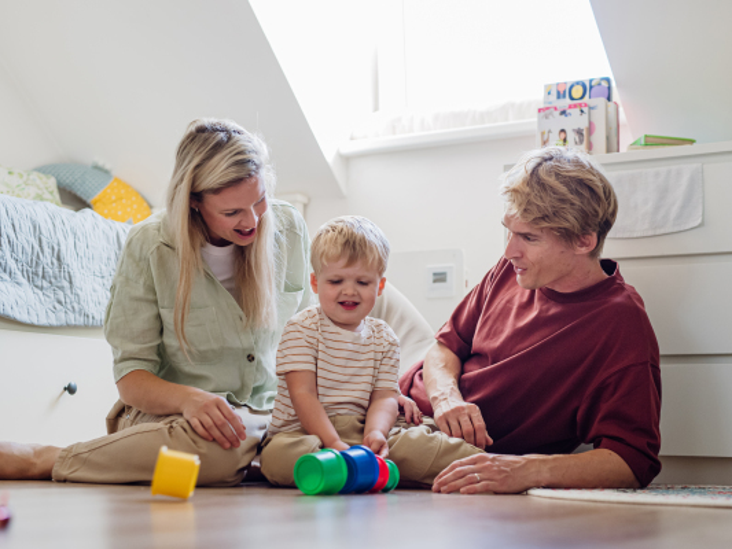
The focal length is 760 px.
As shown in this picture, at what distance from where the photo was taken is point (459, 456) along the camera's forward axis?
130 cm

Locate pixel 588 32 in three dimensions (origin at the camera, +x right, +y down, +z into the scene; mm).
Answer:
(814, -887, 2774)

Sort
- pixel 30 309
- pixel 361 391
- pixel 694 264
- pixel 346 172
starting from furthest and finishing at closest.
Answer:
pixel 346 172 → pixel 30 309 → pixel 694 264 → pixel 361 391

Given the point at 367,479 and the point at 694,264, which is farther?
the point at 694,264

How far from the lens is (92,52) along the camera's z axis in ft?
9.47

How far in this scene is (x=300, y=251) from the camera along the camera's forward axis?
1.72 meters

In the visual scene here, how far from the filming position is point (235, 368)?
4.99 ft

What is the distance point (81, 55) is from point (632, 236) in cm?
222

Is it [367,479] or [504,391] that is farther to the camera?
[504,391]

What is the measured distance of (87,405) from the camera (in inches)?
96.6

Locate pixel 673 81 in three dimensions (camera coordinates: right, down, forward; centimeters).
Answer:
(86, -54, 213)

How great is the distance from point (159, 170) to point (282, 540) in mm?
2677

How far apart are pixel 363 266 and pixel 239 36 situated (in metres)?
1.51

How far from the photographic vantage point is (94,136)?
3204mm

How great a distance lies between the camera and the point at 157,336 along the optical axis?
4.76ft

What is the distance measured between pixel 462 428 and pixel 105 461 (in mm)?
632

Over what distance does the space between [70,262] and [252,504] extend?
162 cm

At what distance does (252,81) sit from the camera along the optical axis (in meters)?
2.74

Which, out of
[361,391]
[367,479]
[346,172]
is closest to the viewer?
[367,479]

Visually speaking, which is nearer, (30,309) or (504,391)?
(504,391)

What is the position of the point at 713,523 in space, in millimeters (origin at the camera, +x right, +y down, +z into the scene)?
(411, 295, 897)

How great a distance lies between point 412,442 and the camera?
1317mm

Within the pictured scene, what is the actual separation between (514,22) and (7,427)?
2257 mm
